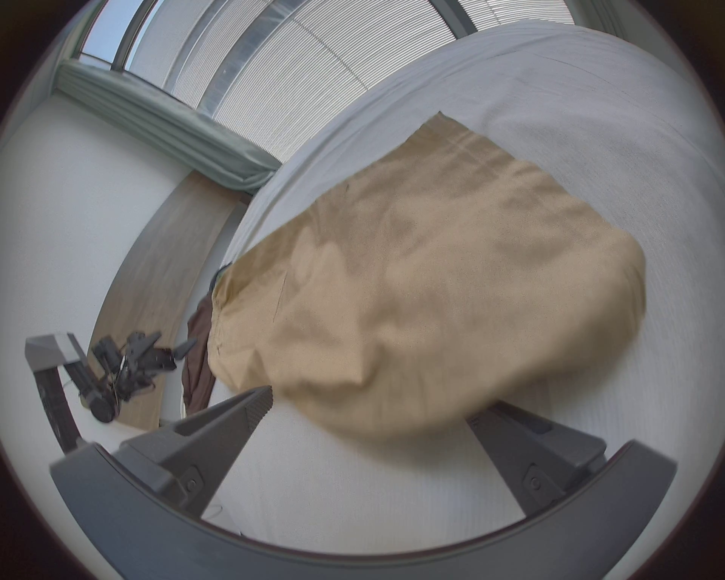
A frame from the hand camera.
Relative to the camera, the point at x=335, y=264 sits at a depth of 6.8 inches.
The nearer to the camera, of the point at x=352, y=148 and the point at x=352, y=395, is the point at x=352, y=395.
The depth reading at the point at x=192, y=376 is 15.1 inches.
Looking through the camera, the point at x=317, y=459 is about 4.7 inches away.
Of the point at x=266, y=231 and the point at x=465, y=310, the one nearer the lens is the point at x=465, y=310.
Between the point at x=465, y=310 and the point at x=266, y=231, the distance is 20.6 inches.
